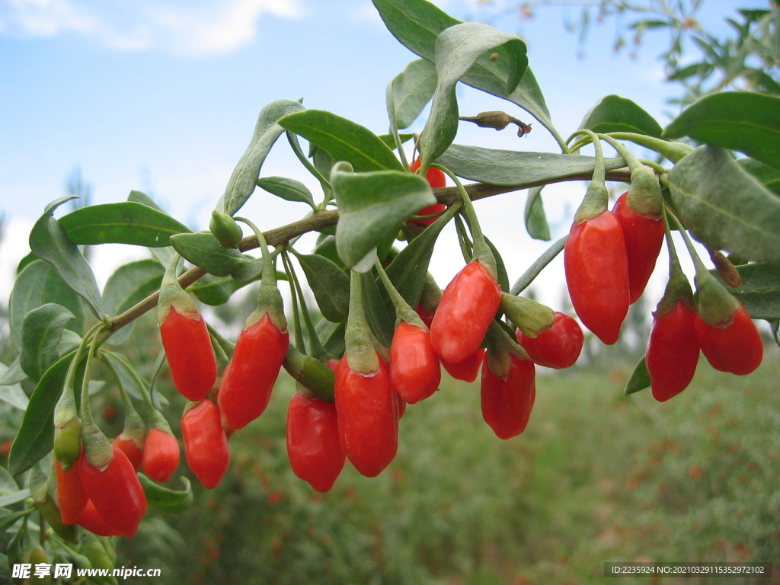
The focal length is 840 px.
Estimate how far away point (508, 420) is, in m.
0.144
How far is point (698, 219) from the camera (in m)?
0.125
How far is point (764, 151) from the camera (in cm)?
12.6
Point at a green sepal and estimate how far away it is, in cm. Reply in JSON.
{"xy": [174, 296], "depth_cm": 14.3}
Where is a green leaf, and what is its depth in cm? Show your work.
Location: (519, 166)
Opposite edges: (436, 161), (624, 166)
Size in the image = sqrt((624 - 436)**2 + (166 - 161)**2) = 188 px
True size ~ 3.3 cm
Distance = focal length * true size / size in the image = 840 * 3.3 / 188 = 14.7 cm
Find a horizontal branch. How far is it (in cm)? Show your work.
Location: (333, 220)
Opposite edges: (110, 321), (625, 169)
Size in the image = sqrt((625 - 110)**2 + (321 - 169)**2) = 537 px
True size ~ 9.7 cm
Distance = focal length * true size / size in the image = 840 * 9.7 / 537 = 15.2 cm
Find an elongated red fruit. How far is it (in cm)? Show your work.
Location: (597, 274)
Opposite edges: (592, 218), (604, 342)
Size in the image = sqrt((604 - 592)**2 + (342 - 218)**2) = 125 px
True size ~ 1.9 cm
Distance = focal length * true size / size in the image = 840 * 1.9 / 125 = 12.8 cm
